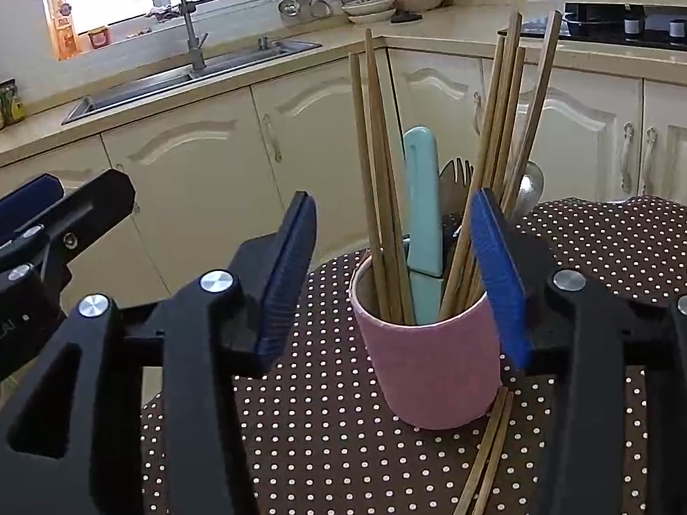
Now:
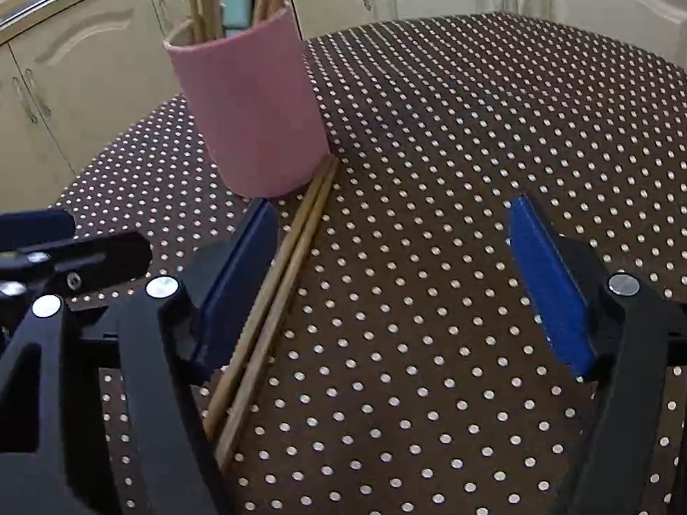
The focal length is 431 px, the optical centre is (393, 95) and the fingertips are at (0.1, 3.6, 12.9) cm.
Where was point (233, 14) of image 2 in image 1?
[424, 259]
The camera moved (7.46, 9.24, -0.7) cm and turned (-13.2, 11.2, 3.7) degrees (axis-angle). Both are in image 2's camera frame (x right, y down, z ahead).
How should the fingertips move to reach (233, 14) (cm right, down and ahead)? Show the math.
Same point in image 1: (424, 259)
Lens distortion: too large to triangulate
Estimated depth ≈ 26.7 cm
Right of the camera ≈ -10.5 cm
Down from the camera ≈ -5.4 cm
From the fingertips = (right, down, depth) − fingertips = (-10.5, -5.4, 26.7) − (0.1, 3.6, 12.9) = (-10.6, -9.0, 13.8) cm
If I closed now, would that point be between the fingertips? no
